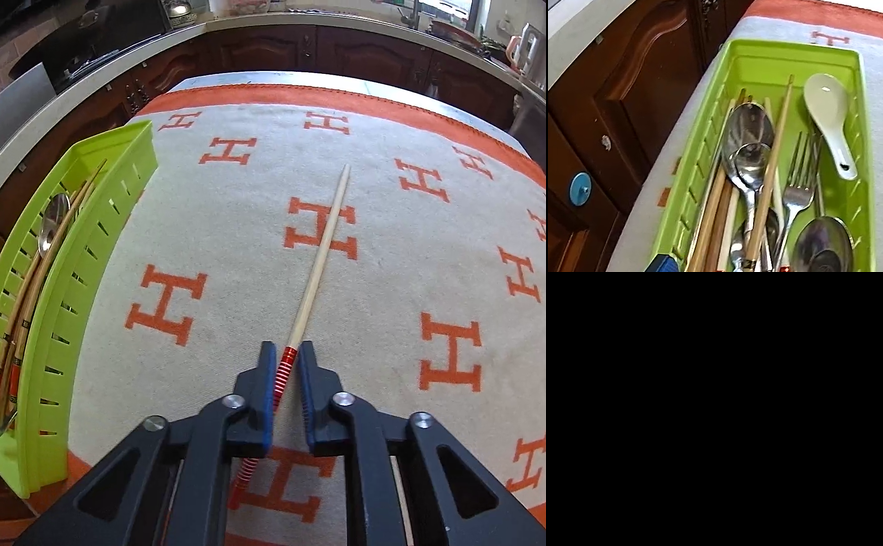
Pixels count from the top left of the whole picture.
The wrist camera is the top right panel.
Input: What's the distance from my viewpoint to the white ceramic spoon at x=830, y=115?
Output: roughly 24.7cm
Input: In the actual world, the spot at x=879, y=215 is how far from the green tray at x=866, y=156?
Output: roughly 5.2cm
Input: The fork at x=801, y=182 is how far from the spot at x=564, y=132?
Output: roughly 24.0cm
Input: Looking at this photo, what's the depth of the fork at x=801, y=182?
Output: roughly 21.9cm
